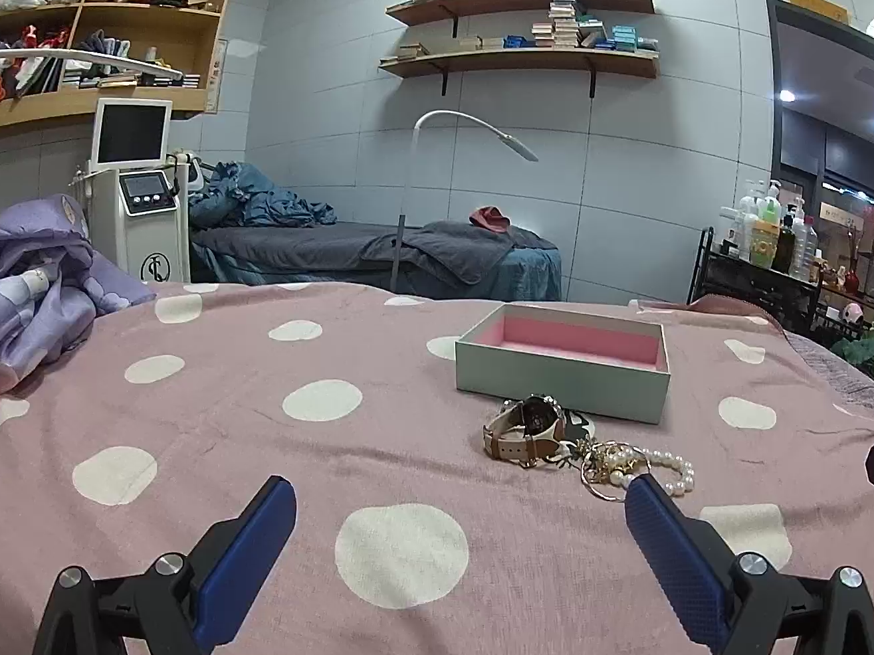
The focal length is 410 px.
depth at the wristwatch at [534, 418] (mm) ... 321
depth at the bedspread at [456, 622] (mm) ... 156
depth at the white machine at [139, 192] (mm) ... 1012
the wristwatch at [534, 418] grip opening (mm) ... 61
